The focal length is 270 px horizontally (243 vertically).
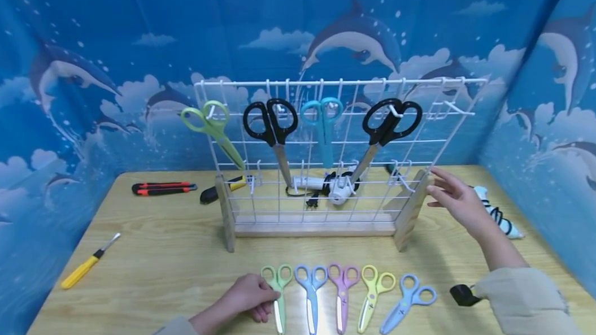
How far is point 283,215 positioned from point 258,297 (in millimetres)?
197

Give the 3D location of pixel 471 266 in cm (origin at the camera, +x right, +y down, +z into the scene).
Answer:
(33.8, 21.6, 54.2)

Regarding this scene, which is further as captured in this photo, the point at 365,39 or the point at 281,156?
the point at 365,39

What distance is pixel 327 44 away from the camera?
20.83 inches

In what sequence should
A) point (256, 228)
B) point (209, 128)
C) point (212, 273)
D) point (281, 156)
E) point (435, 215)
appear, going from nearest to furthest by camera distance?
1. point (209, 128)
2. point (281, 156)
3. point (212, 273)
4. point (256, 228)
5. point (435, 215)

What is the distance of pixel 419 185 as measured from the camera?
0.48 meters

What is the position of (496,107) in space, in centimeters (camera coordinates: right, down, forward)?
(46.4, -15.3, 68.3)

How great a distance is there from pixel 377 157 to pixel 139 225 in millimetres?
623

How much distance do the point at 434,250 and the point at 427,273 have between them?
0.07m

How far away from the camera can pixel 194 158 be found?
696 millimetres

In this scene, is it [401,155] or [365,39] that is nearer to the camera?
[365,39]

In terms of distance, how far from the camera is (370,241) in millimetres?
579

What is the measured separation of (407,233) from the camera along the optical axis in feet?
1.76

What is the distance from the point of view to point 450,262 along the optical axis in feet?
1.80

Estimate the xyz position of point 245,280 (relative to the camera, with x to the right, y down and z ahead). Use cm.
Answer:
(-8.9, 21.2, 43.6)

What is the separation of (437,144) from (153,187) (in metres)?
0.75

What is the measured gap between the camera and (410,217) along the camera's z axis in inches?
20.43

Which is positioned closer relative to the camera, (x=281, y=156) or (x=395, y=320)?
(x=281, y=156)

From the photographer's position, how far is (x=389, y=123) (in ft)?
1.20

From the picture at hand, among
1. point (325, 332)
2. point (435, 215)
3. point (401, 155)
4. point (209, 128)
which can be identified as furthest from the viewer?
point (401, 155)

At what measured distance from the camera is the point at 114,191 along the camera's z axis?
0.65 meters

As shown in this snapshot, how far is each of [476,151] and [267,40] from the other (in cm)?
64.4

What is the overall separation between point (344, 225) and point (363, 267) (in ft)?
0.33
